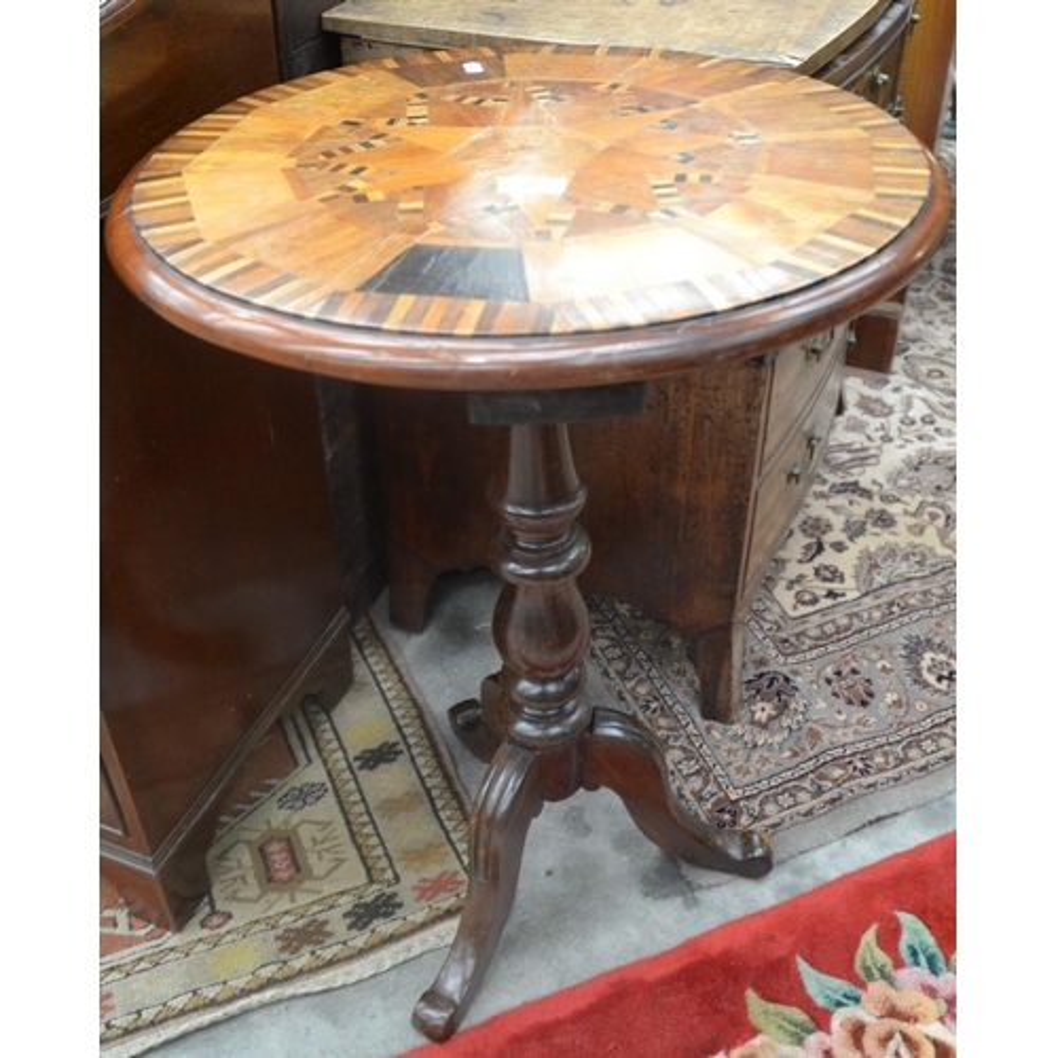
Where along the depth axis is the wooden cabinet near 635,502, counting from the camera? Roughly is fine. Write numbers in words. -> Six feet.
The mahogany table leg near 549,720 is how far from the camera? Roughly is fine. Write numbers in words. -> Six feet.
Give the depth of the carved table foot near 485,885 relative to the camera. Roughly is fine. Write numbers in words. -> Six feet.
